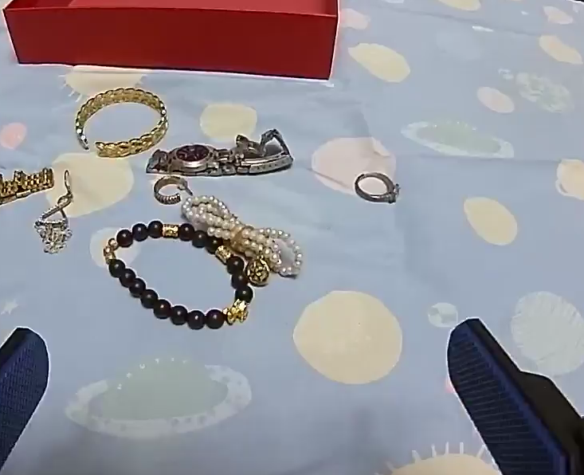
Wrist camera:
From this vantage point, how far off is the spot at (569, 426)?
Estimated at 7 cm.
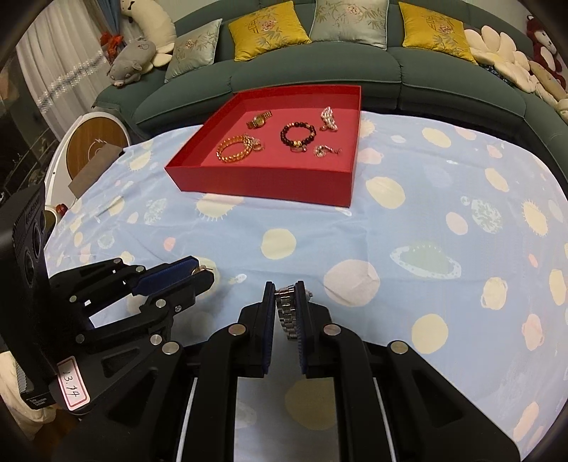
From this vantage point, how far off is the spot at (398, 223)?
Estimated at 20 cm.
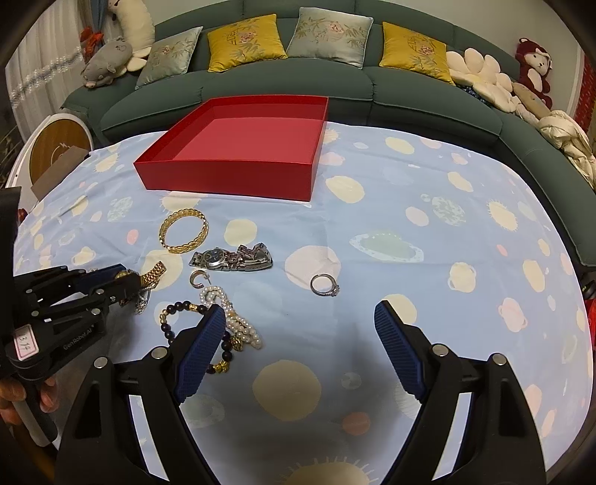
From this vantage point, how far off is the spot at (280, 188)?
Estimated at 24 cm.
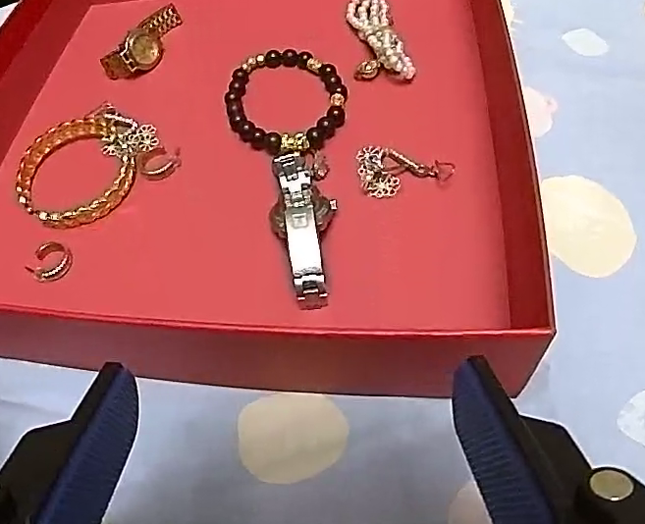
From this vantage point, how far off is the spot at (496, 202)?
Estimated at 23 cm.
